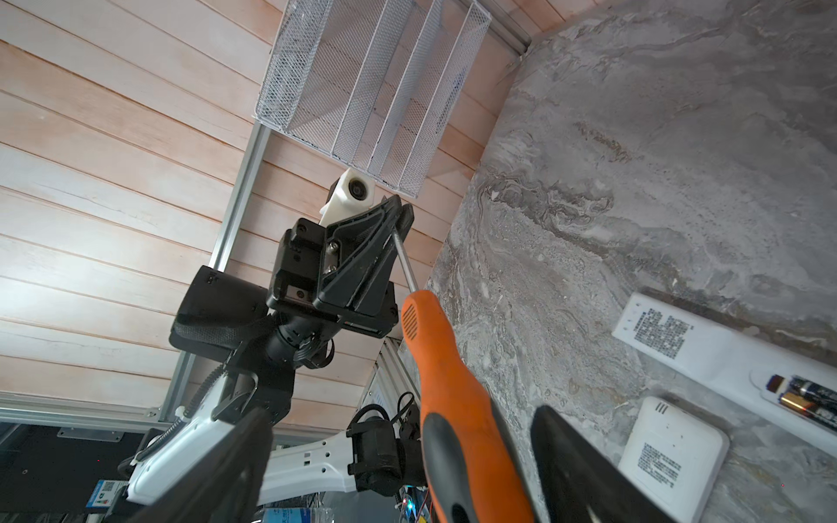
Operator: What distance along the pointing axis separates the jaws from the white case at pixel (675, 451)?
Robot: 8.3 centimeters
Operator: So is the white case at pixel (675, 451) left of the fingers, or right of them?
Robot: Right
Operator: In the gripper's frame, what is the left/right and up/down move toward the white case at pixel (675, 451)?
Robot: Right by 22.9 centimeters; down by 15.4 centimeters
